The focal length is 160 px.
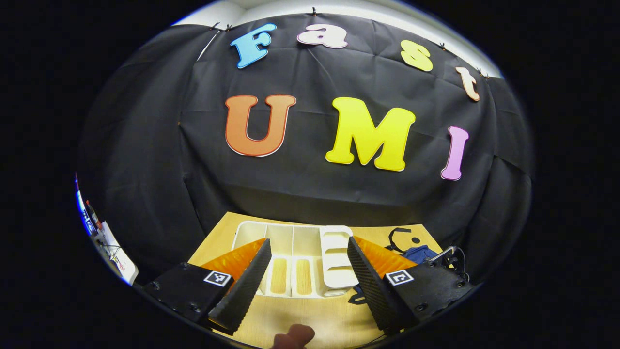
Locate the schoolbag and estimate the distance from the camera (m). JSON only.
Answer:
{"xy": [419, 253], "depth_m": 0.379}

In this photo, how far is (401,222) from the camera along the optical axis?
0.67 metres

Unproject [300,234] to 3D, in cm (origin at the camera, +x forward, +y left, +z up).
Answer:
(42.6, 2.8, -19.6)

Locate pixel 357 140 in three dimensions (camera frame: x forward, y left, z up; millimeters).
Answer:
(520, -173, 147)

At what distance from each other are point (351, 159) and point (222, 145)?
0.53 meters

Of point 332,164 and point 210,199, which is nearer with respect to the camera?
point 332,164

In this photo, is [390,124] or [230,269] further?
[390,124]

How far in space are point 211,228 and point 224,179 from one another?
0.46m

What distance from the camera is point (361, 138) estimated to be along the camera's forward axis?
516 millimetres

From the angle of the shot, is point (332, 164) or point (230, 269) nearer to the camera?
point (230, 269)

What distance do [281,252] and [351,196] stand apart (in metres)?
0.38

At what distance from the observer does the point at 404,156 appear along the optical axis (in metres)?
0.52

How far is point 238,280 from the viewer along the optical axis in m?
0.07

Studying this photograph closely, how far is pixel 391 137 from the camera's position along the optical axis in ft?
1.64

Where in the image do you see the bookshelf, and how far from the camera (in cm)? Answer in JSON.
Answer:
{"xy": [300, 261], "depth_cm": 44.8}

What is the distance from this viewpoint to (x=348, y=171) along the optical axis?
576 mm

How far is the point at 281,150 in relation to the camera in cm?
56.1

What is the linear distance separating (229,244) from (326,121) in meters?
0.62

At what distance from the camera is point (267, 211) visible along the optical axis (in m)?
0.69
